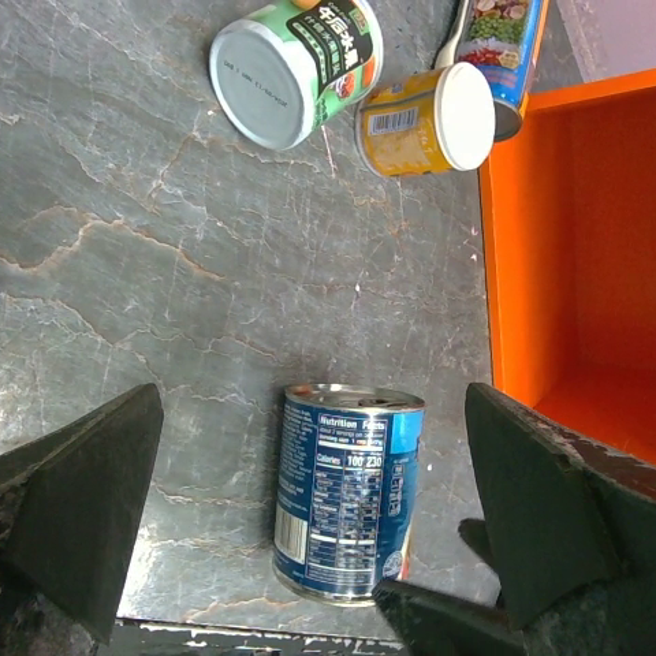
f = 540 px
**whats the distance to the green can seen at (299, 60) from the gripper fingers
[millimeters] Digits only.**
173

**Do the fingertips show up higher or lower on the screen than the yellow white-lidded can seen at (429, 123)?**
lower

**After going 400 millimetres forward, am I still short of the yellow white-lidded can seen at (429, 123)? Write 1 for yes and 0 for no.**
0

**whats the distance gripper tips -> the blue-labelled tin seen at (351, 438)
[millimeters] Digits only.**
144

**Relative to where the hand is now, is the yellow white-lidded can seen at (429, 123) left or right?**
right

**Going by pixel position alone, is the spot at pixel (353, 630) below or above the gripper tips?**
below

